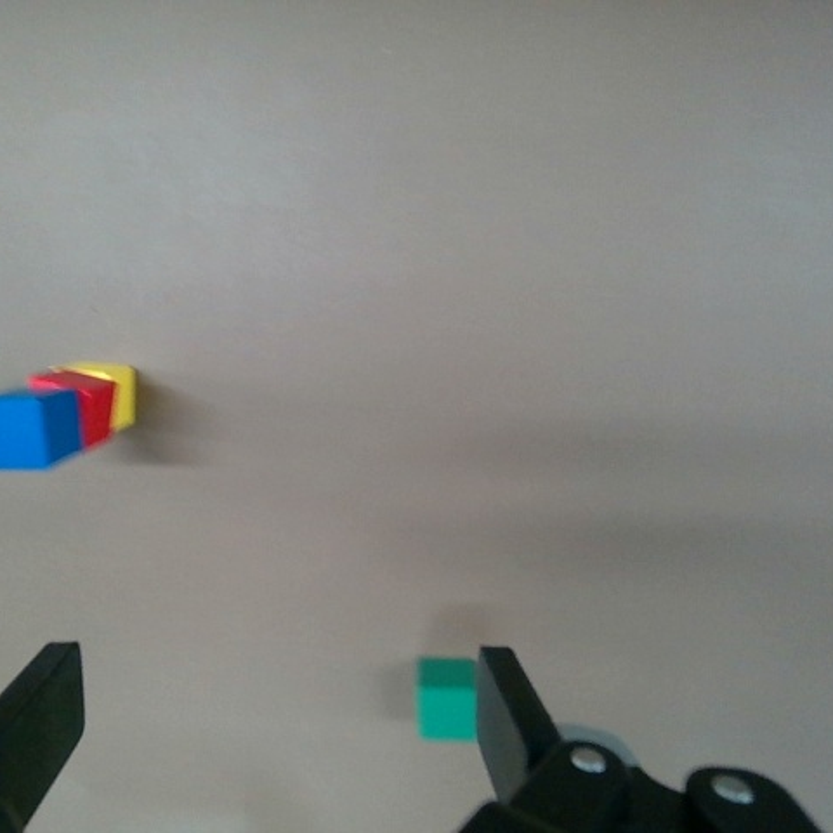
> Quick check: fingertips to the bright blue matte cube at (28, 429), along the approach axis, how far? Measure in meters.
0.279 meters along the approach axis.
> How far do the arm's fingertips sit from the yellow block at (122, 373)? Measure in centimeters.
Roughly 44.0 centimeters.
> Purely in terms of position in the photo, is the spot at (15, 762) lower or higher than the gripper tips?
In the photo, the spot at (15, 762) appears lower than the gripper tips.
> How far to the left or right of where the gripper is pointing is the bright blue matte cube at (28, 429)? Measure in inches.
Roughly 7.3 inches left for the bright blue matte cube at (28, 429).
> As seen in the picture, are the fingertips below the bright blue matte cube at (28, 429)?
Yes.
